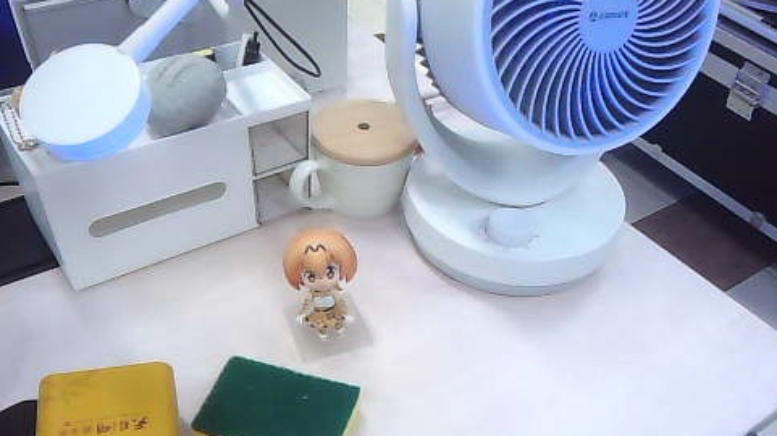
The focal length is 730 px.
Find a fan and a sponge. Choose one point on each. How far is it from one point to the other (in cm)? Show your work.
Fan: at (564, 36), depth ≈ 50.8 cm
Sponge: at (265, 415), depth ≈ 51.9 cm
Gap in the image plane ≈ 33.6 cm
Depth gap = 51.9 - 50.8 = 1.1 cm
Total distance = sqrt(gap in the image plane^2 + depth gap^2) = sqrt(33.6^2 + 1.1^2) = 33.6 cm
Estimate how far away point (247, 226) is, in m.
0.700
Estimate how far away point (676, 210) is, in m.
2.056
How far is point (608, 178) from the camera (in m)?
0.713
